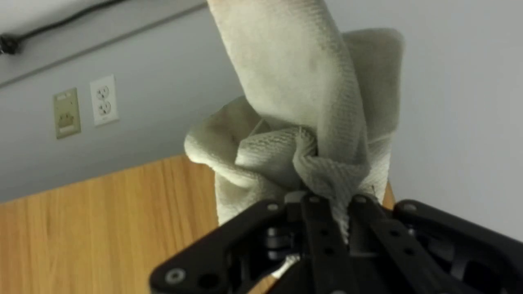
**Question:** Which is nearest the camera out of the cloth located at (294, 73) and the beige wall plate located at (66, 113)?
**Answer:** the cloth

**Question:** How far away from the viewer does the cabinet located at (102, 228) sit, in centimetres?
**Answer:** 23.1 centimetres

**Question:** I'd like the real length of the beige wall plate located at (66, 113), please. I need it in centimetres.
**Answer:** 11.8 centimetres

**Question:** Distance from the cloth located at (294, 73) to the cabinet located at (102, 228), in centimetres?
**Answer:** 19.0 centimetres

